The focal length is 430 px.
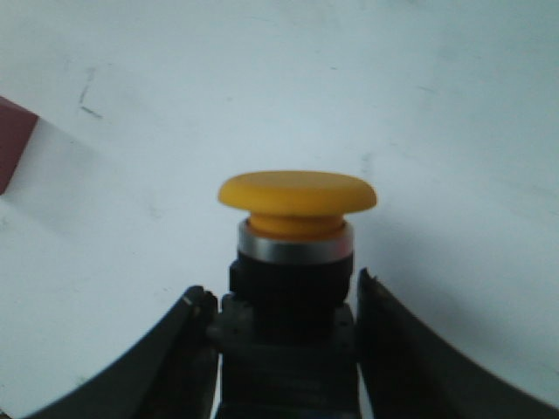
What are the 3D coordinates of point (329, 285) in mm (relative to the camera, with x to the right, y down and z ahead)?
(13, 20, 101)

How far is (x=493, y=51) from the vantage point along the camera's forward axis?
0.765 feet

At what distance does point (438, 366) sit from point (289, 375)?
1.42 inches

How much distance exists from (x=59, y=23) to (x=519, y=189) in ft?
0.976

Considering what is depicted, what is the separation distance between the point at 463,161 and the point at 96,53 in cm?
23.3

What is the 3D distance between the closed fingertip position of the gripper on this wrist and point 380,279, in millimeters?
135

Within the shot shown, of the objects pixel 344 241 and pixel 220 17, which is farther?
pixel 220 17

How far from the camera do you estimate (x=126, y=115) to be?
0.274 meters

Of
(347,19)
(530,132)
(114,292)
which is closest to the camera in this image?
(530,132)

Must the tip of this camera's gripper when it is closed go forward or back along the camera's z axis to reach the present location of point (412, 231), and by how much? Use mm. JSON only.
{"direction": "forward", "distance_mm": 121}

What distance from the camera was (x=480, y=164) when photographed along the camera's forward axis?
0.760 feet

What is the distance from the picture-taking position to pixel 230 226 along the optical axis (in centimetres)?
25.8

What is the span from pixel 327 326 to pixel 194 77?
0.205m

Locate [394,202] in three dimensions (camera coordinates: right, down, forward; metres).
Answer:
(0.065, 0.002, 0.240)

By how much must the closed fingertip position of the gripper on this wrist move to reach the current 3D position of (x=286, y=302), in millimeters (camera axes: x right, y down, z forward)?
(-1, -8, -17)

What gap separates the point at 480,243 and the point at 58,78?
0.277 m

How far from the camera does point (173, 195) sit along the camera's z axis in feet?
0.871

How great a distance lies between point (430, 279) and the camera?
23.4cm

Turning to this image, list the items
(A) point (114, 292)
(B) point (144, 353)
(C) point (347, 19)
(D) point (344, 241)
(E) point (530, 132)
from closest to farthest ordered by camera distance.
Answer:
(B) point (144, 353) < (D) point (344, 241) < (E) point (530, 132) < (C) point (347, 19) < (A) point (114, 292)

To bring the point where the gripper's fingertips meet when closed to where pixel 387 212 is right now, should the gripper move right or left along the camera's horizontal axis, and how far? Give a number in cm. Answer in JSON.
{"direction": "right", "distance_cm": 5.9}

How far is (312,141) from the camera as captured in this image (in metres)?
0.250

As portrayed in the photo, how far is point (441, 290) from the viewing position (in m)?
0.232

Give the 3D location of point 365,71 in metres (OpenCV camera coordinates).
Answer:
(0.051, -0.073, 0.246)

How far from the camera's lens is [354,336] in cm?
8.5

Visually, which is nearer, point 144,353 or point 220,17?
point 144,353

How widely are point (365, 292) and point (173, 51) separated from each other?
21.5 centimetres

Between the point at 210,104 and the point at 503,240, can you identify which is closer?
the point at 503,240
